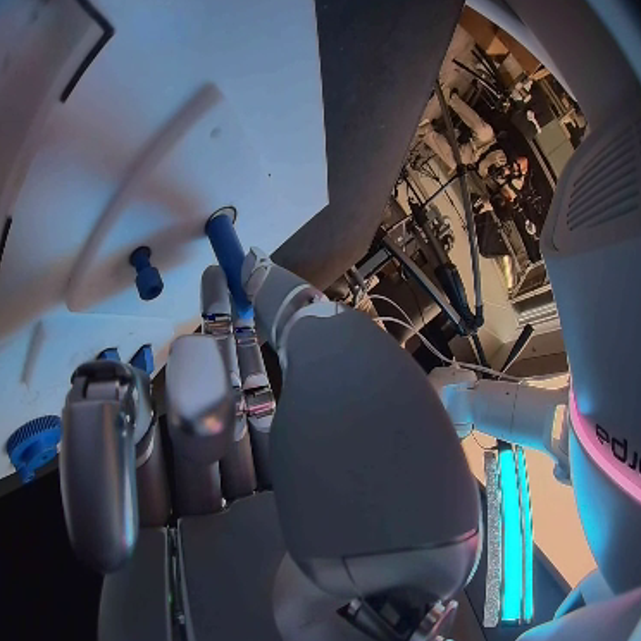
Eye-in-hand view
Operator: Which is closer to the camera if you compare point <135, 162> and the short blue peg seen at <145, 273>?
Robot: Point <135, 162>
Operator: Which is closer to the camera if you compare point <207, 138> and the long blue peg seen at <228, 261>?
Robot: Point <207, 138>
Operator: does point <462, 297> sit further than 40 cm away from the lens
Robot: Yes
